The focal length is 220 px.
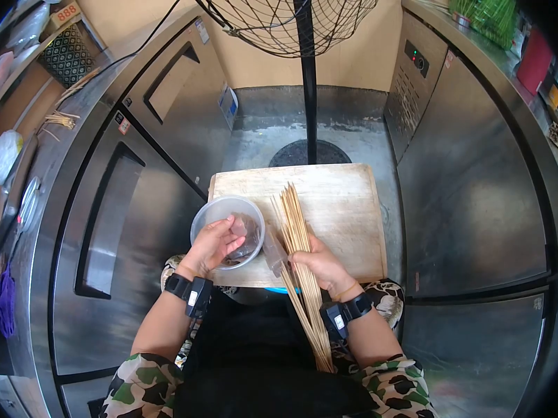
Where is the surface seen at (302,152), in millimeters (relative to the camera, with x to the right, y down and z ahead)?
(120, -286, 1054)

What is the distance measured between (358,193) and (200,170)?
0.524 meters

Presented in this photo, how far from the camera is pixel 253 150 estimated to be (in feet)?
3.773

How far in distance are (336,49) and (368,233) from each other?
78.2cm

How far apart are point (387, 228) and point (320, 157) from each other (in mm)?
471

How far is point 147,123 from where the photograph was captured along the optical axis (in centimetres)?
41.5

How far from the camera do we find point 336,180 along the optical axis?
1.948 ft

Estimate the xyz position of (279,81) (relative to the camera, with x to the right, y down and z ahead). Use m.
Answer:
(0.010, -0.638, 0.940)

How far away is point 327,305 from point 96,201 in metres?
0.451

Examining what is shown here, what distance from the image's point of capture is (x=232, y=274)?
0.526 m

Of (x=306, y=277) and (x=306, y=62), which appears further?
(x=306, y=62)

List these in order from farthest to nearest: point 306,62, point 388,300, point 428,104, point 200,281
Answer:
point 428,104
point 306,62
point 388,300
point 200,281

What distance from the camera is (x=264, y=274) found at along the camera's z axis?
51.6cm

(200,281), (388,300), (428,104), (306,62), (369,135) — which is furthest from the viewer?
(369,135)

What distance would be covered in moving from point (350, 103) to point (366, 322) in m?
1.103

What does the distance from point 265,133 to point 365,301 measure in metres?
1.082

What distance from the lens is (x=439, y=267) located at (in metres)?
0.466

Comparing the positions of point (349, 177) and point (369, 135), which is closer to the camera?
point (349, 177)

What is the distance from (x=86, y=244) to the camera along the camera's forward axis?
26.6 cm

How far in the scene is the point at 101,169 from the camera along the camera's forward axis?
0.295 metres

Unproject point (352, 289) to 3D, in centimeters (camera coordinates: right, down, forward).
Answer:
(12.6, 13.5, 33.3)

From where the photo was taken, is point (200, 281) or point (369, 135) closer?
point (200, 281)

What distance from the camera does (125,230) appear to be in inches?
15.08
